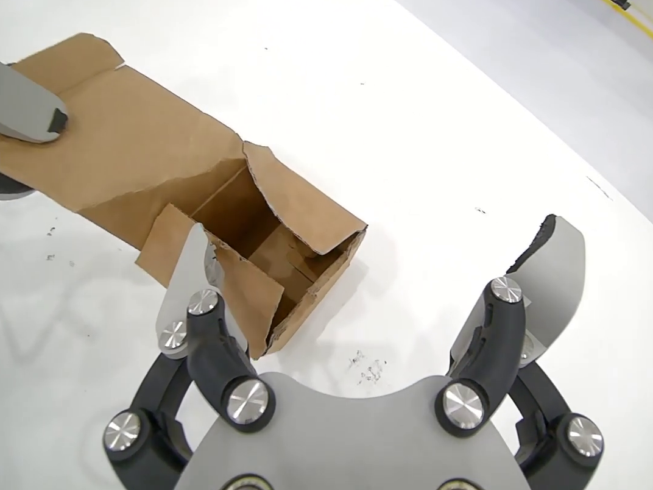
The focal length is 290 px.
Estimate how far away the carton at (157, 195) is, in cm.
13.4
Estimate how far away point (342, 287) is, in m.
0.226
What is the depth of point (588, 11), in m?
1.621
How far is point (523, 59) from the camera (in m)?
1.365
